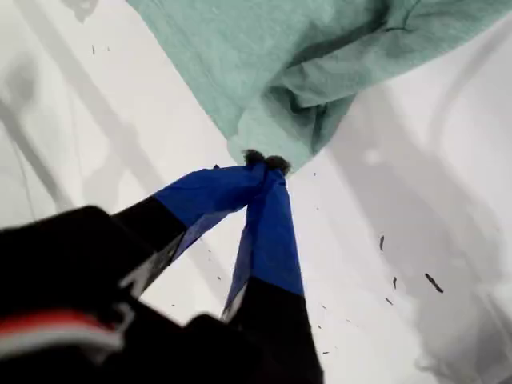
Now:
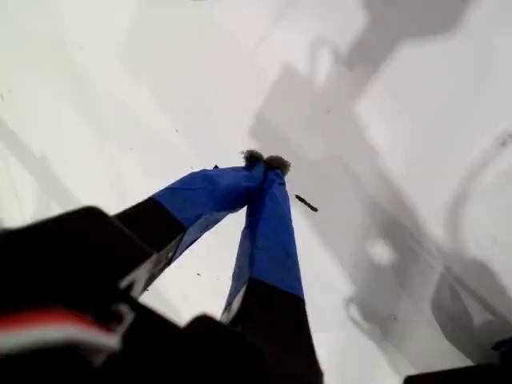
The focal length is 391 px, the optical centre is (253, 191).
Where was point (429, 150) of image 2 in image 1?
out of view
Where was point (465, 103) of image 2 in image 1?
out of view
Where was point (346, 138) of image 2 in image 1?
[509, 251]
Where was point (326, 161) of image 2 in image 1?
[478, 259]
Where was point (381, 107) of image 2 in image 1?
out of view
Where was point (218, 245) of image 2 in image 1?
[326, 277]
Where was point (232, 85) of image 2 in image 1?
[409, 164]
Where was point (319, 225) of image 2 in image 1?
[444, 300]
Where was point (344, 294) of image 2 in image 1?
[441, 352]
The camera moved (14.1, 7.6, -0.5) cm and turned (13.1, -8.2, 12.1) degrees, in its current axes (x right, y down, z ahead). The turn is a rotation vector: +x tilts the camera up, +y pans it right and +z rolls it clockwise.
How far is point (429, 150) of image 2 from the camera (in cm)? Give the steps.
Match in image 1: out of view, so can't triangulate
Depth by eye ≈ 18.3 cm
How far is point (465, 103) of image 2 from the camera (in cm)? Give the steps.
Match in image 1: out of view, so can't triangulate
Depth by eye ≈ 17.0 cm
